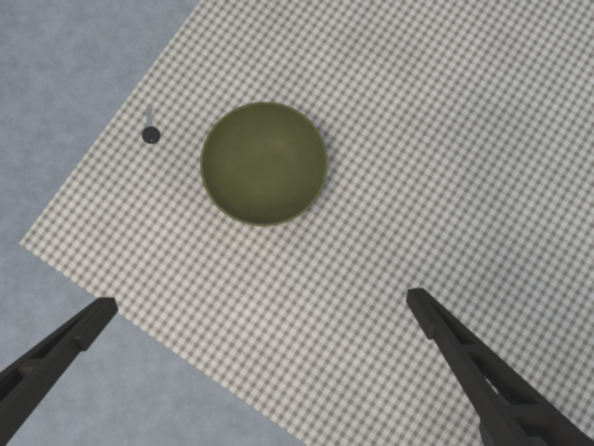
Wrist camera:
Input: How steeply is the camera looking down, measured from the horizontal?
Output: 84 degrees.
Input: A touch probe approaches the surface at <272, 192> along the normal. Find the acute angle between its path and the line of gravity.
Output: 2 degrees.
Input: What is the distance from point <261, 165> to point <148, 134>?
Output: 16cm.
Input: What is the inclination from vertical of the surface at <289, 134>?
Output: 44 degrees.
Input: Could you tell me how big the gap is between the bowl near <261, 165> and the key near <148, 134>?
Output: 9cm.
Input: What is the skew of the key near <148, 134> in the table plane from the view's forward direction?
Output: 6 degrees.
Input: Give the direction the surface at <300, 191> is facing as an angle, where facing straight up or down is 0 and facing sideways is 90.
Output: 40 degrees.
